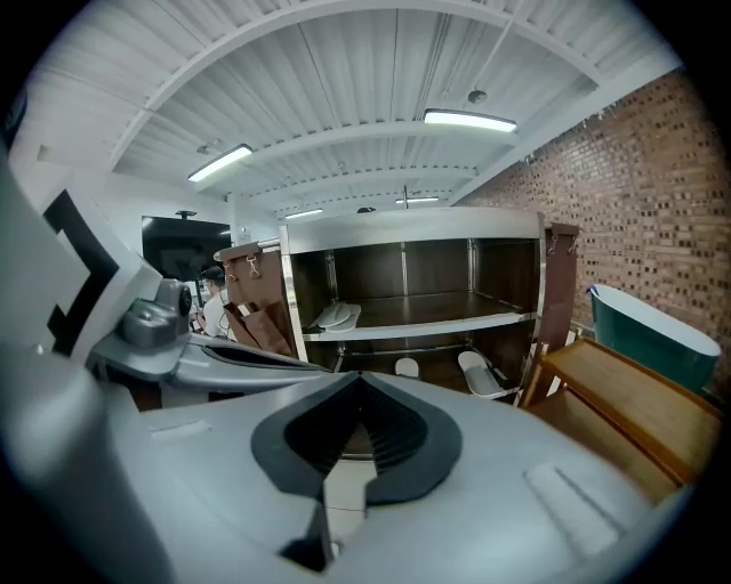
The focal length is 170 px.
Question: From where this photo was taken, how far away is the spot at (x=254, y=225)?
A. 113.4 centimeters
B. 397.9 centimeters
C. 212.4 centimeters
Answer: B

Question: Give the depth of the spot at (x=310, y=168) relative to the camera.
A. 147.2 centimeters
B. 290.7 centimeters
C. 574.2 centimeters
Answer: B

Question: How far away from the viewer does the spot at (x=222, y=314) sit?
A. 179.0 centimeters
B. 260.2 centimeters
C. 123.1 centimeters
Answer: C

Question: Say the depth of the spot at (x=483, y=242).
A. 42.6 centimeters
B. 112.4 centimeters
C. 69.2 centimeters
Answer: C

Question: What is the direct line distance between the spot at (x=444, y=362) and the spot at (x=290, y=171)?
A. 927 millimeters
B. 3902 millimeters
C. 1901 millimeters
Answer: B

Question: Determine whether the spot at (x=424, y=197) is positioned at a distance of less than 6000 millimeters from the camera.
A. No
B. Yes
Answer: B

